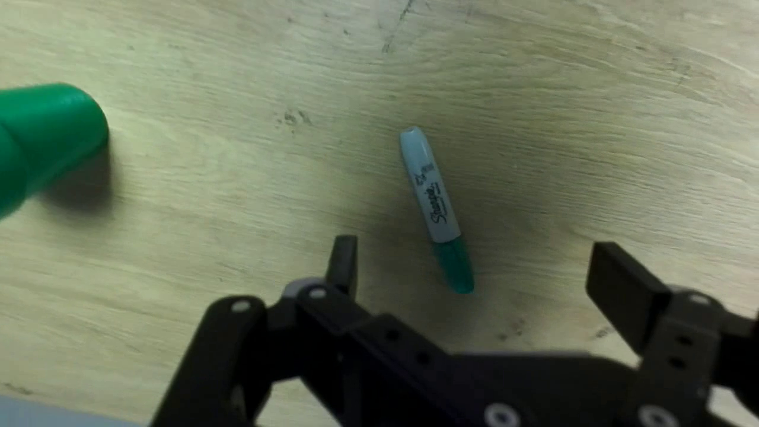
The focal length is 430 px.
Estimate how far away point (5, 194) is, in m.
0.223
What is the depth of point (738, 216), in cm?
31.3
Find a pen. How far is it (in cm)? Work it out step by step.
Position in the image: (423, 169)
Endpoints: (423, 215), (451, 206)
Size in the image = √((451 − 423)² + (215 − 206)²) = 29 px
Physical size ≈ 2.1 cm
Depth = focal length × physical size ÷ size in the image = 430 × 2.1 ÷ 29 = 31.1 cm
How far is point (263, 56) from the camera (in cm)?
27.9
